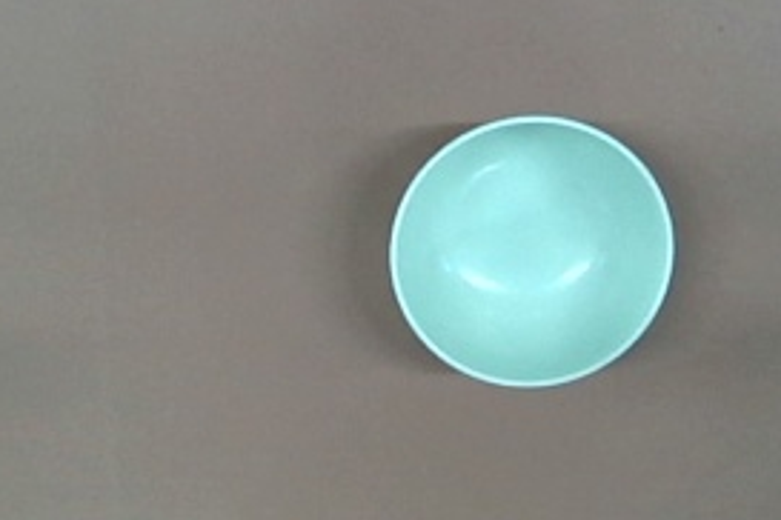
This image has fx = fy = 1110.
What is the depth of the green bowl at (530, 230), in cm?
54.9
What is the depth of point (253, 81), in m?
0.56
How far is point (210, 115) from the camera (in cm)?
56.6
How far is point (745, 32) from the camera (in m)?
0.55
